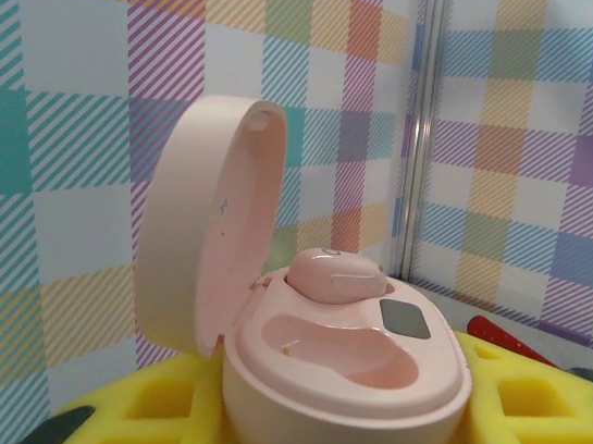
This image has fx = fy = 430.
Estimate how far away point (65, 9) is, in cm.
36.8
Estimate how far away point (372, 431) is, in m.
0.050
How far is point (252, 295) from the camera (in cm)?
7.9
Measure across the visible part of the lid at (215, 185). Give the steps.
Real size ≈ 3.8 cm
Endpoints: (180, 349), (235, 97)
Apparent size = √((235 − 180)² + (349 − 97)²) = 258 px
